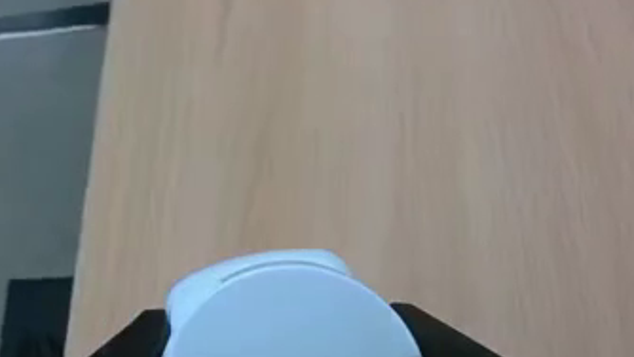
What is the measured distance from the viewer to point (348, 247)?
0.665 feet

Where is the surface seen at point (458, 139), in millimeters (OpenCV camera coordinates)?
(45, -12, 213)

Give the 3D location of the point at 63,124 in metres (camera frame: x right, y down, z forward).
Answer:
(-0.541, -0.118, 1.259)

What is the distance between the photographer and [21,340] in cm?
58.2

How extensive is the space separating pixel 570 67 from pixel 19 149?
126.2 centimetres

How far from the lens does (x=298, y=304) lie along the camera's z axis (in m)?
0.088

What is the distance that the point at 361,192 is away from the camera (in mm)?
209

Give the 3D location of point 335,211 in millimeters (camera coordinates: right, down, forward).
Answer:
(5, 11, 208)

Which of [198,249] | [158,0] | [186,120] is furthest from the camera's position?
[158,0]

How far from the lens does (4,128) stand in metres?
1.281

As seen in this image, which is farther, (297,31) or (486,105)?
(297,31)

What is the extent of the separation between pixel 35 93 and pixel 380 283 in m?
1.299

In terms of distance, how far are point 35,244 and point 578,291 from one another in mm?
1165

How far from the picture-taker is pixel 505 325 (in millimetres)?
188

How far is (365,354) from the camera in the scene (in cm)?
8.7

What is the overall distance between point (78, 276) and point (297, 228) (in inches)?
3.17

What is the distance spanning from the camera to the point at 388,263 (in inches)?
7.85

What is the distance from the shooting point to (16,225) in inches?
46.58

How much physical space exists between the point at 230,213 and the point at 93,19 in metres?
1.289

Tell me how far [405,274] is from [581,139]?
0.069m

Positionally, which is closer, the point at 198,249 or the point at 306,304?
the point at 306,304

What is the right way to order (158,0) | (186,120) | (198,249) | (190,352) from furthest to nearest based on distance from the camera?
1. (158,0)
2. (186,120)
3. (198,249)
4. (190,352)

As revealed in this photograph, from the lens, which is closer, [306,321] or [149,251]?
[306,321]
